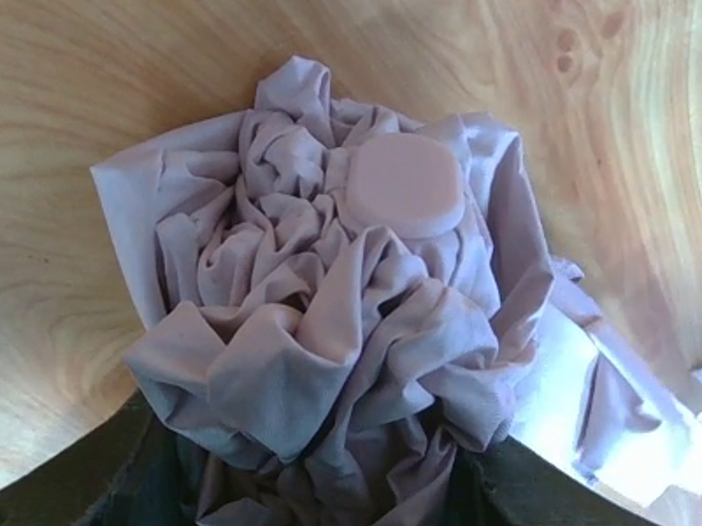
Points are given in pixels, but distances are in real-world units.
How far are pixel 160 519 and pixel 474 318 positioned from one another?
47mm

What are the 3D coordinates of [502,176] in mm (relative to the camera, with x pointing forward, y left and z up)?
(121, -24, 14)

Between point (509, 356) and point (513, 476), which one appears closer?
point (513, 476)

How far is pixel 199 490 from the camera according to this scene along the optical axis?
0.105 meters

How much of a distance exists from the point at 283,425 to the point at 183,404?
0.047ft

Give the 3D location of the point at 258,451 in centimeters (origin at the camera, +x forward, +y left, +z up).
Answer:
(10.4, 1.3, -2.6)

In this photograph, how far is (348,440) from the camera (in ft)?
0.333

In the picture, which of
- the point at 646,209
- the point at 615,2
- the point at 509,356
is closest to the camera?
the point at 509,356

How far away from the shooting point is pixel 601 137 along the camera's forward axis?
171 mm

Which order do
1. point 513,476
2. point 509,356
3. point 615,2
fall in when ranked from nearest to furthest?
1. point 513,476
2. point 509,356
3. point 615,2

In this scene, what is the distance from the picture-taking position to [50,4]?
96 millimetres

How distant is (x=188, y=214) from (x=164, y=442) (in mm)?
33

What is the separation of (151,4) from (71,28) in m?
0.011

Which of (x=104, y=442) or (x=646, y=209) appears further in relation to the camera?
(x=646, y=209)

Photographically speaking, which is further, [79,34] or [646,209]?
[646,209]

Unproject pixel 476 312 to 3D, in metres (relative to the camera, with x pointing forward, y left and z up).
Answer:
(0.103, -0.017, -0.007)

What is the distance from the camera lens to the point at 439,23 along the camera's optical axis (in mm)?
128

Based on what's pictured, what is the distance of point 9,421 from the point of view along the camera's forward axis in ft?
0.476

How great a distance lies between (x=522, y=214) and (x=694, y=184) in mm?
107

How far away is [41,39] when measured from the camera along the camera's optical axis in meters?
0.098

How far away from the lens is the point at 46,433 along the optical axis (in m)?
0.153

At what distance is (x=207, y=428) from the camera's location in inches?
3.87
